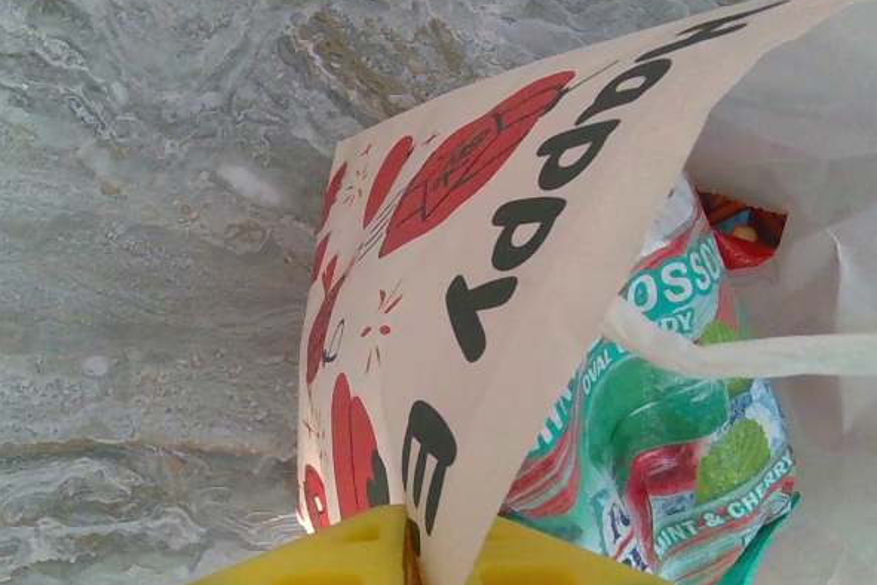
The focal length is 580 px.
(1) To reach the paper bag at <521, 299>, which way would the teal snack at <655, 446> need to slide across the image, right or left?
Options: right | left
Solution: left
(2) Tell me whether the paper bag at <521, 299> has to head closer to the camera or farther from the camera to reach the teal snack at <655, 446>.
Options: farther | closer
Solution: farther
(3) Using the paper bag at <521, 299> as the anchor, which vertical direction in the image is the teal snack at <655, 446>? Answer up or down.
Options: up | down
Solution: down
